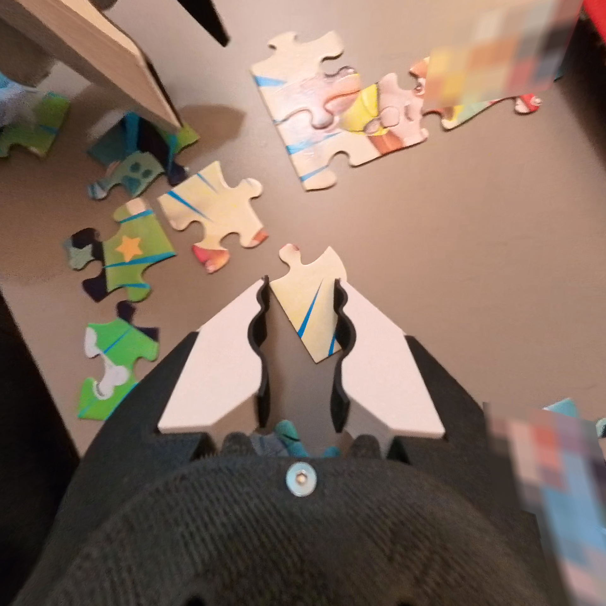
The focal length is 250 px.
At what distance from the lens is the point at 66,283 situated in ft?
0.52

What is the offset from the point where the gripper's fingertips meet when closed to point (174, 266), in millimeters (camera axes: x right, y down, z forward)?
(-80, -9, 6)

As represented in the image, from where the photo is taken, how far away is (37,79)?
4.15 inches

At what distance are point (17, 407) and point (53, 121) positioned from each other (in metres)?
0.18

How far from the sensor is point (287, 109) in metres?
0.16

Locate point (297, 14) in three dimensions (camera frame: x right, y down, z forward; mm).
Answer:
(-3, -186, 164)

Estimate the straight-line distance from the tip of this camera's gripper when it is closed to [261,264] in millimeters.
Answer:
28

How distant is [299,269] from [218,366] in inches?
3.59

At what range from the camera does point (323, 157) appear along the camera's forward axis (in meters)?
0.16

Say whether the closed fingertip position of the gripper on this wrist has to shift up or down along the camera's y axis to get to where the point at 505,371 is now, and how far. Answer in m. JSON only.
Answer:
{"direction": "down", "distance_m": 0.055}

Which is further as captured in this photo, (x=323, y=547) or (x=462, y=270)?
(x=462, y=270)

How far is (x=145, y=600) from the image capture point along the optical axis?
1.44 inches

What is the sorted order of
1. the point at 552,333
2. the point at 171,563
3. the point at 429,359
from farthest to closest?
1. the point at 552,333
2. the point at 429,359
3. the point at 171,563

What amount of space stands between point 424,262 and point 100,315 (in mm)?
202

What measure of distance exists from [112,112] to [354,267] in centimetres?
18.4

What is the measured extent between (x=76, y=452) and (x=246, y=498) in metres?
0.18

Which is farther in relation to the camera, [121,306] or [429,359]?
[121,306]

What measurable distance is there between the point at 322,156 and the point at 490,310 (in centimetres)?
14.0

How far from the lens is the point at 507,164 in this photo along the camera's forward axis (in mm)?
157

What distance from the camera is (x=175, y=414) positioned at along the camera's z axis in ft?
0.21

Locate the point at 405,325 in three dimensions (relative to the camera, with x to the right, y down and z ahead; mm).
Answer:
(62, 14, 154)

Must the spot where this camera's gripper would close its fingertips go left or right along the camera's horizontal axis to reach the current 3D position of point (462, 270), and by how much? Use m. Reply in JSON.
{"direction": "right", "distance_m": 0.098}

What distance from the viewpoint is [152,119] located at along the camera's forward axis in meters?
0.11

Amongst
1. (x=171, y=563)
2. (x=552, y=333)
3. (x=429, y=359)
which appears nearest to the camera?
(x=171, y=563)

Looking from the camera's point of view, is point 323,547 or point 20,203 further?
point 20,203

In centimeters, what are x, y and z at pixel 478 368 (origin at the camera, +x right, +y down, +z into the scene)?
(10.5, 3.9, 15.2)

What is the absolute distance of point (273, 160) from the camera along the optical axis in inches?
6.34
